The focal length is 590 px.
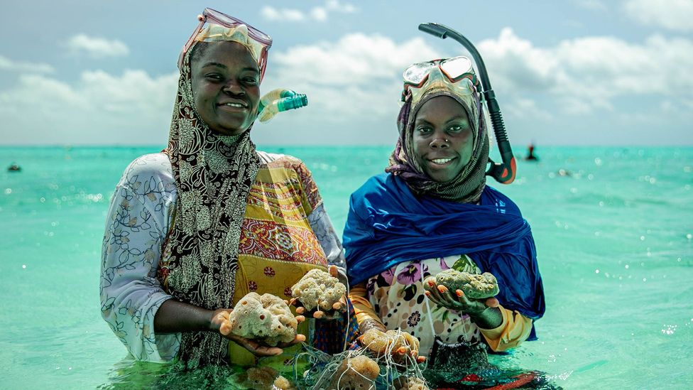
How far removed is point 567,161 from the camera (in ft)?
187

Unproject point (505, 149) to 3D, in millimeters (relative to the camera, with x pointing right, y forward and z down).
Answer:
(972, 3609, -278)

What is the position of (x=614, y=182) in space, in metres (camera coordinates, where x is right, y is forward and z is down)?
(11.53, 25.33, -0.52)

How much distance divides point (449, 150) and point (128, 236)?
1659 millimetres

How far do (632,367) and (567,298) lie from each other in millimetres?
2340

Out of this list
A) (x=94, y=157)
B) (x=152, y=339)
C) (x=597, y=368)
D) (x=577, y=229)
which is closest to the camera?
(x=152, y=339)

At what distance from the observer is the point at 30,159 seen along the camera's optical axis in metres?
55.0

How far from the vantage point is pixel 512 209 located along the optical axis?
10.9 ft

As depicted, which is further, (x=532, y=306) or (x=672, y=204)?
(x=672, y=204)

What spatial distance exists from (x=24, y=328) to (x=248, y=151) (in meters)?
3.40

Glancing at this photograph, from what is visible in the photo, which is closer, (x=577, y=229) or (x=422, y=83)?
(x=422, y=83)

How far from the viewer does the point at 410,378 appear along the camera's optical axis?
8.27ft

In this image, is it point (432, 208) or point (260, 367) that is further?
point (432, 208)

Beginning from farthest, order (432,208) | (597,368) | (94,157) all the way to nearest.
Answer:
1. (94,157)
2. (597,368)
3. (432,208)

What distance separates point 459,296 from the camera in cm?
264

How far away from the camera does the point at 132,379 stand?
10.1 feet

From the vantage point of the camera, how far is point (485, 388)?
3.07 metres

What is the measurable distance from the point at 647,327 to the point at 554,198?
506 inches

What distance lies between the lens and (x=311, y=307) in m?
2.47

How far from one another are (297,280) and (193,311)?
1.71 feet

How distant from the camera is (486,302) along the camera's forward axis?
275cm

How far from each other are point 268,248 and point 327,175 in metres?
26.5

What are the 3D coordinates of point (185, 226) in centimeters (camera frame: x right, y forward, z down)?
(-71, 261, 14)
